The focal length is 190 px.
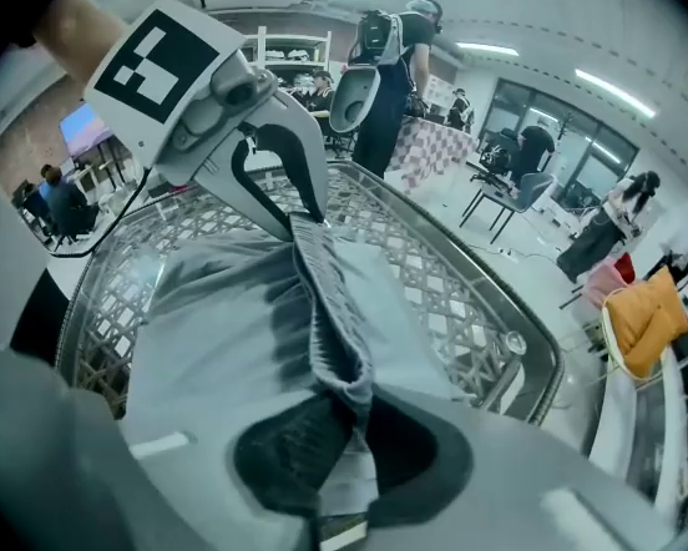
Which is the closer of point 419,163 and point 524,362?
point 524,362

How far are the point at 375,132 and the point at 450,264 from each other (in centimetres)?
148.1

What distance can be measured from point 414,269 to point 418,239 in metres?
0.068

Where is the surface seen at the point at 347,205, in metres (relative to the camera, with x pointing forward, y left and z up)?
(0.351, -0.005, 0.135)

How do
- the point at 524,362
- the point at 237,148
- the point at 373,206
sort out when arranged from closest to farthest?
the point at 237,148, the point at 524,362, the point at 373,206

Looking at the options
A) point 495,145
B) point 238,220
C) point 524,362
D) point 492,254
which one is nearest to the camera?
point 524,362

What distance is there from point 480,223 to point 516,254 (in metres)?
0.533

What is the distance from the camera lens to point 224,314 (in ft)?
0.539

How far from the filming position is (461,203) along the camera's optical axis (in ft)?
6.834

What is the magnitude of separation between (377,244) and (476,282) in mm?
153

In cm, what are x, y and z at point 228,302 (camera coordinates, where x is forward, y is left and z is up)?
(17.2, 11.5, -2.5)

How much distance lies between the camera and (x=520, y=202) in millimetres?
1239

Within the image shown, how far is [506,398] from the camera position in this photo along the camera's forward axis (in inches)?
5.24

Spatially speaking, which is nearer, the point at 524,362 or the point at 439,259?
the point at 524,362

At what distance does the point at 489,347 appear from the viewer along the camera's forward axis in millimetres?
169

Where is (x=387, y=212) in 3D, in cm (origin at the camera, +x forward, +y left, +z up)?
(33.6, -7.9, 11.8)

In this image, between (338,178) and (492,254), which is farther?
(492,254)

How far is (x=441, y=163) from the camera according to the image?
4.581ft

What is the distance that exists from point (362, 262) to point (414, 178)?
4.952 feet

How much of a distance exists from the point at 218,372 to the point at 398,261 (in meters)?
0.240

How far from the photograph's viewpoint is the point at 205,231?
282 mm

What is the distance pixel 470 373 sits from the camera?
0.154m

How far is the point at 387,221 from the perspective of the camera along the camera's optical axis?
31.6 cm
